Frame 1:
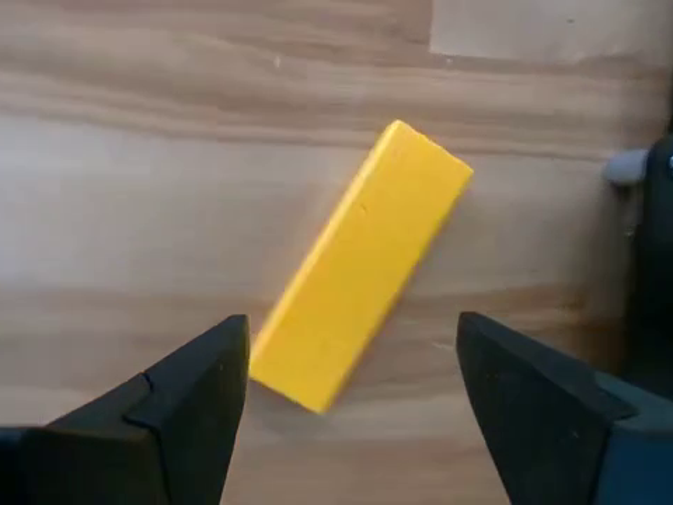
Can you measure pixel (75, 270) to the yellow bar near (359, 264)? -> They're about 94 mm apart.
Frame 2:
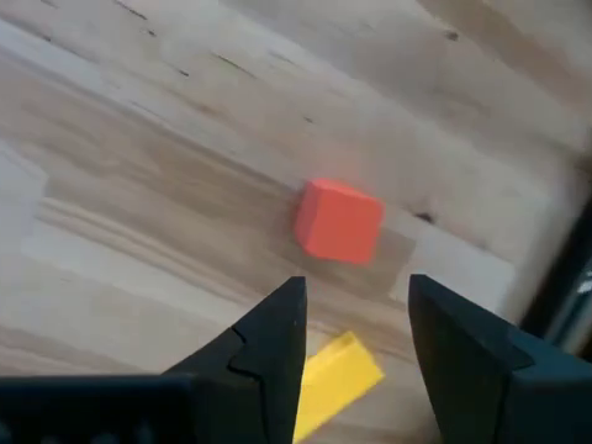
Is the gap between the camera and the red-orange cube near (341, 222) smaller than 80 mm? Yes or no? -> No
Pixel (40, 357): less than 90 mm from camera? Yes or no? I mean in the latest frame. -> No
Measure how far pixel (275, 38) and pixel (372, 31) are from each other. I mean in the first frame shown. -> Best guess: 33 mm.
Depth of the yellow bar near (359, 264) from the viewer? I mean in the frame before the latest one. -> Looks like 139 mm.
